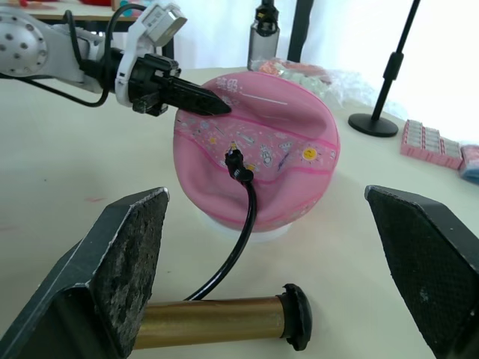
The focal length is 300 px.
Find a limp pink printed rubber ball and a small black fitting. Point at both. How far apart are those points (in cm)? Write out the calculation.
Limp pink printed rubber ball: at (281, 127), depth: about 30.1 cm
Small black fitting: at (296, 310), depth: about 22.4 cm
Offset across the image: about 15.3 cm
Depth offset = 30.1 - 22.4 = 7.7 cm
Distance = sqrt(offset across the image^2 + depth offset^2) = sqrt(15.3^2 + 7.7^2) = 17.1 cm
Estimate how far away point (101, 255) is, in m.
0.060
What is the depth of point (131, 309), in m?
0.070
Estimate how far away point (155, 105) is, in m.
0.319
